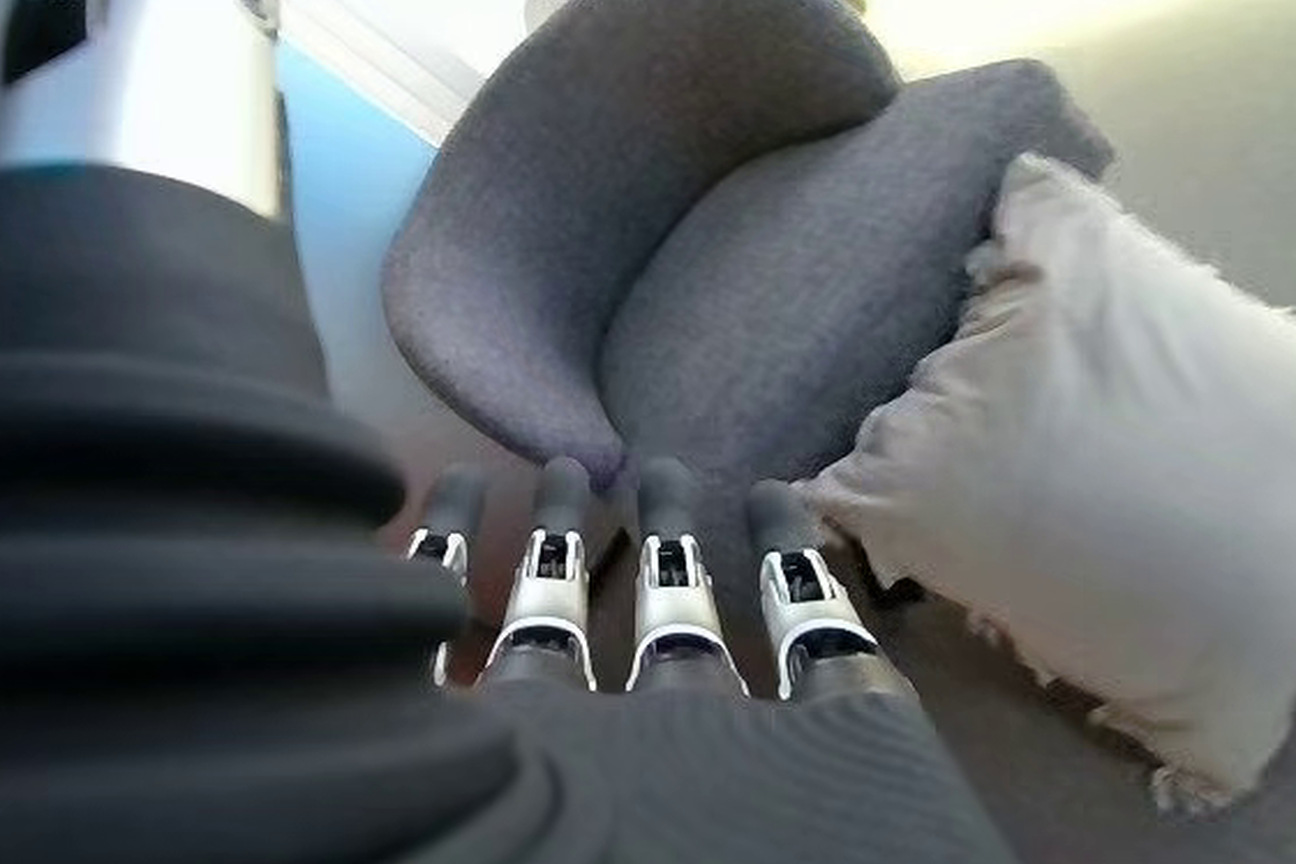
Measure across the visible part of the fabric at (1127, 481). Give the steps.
Actual span ~ 32.1 cm
Edge pixels: (1019, 647), (1249, 298)
Apparent span = sqrt((1249 - 1019)**2 + (647 - 298)**2) = 418 px
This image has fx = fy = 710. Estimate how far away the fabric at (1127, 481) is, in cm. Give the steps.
Distance = focal length * actual span / apparent span = 710 * 32.1 / 418 = 54.5 cm
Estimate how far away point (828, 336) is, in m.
0.650
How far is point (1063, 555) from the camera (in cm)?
53.9
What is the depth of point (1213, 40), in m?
0.934
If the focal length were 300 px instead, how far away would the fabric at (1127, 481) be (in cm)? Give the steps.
Distance = focal length * actual span / apparent span = 300 * 32.1 / 418 = 23.0 cm
